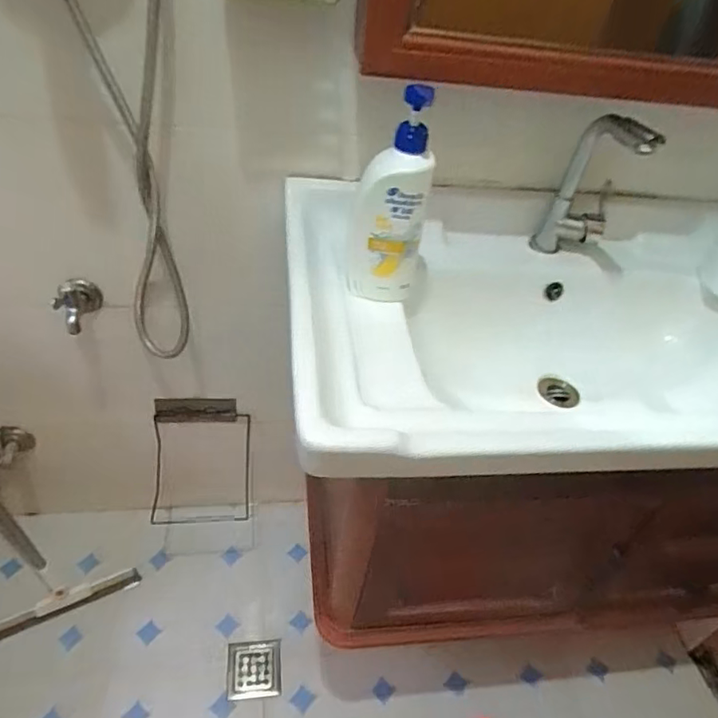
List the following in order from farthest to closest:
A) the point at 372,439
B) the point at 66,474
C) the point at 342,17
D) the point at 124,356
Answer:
the point at 66,474 → the point at 124,356 → the point at 342,17 → the point at 372,439

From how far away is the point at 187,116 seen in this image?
71.5 centimetres

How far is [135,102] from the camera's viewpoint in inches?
26.12

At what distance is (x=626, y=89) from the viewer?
0.729 m

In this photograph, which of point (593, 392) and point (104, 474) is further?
point (104, 474)

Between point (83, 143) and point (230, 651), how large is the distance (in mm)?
935

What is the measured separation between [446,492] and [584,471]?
0.139m

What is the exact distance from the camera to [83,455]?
1.134 m

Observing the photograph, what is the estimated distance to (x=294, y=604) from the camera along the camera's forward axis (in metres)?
1.147

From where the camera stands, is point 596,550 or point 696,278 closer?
point 596,550

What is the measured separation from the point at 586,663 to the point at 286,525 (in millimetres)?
694

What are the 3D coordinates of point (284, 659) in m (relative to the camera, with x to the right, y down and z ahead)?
(-0.145, 0.583, 1.084)

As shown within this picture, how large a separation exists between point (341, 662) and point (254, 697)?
17.3 centimetres

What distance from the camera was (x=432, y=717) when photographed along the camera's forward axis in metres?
1.023

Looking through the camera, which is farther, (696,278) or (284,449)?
(284,449)

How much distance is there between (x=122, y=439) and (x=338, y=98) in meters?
0.775

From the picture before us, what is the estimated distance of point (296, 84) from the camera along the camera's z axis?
0.738 metres

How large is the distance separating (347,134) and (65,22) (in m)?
0.367

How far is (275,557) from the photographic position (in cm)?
123.5

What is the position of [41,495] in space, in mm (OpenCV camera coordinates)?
(-676, 292, 1189)

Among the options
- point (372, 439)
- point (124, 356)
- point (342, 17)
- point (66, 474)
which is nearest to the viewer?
point (372, 439)

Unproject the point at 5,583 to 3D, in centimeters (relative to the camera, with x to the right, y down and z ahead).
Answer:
(-73.3, 46.5, 115.6)

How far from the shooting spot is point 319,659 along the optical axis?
108.8cm
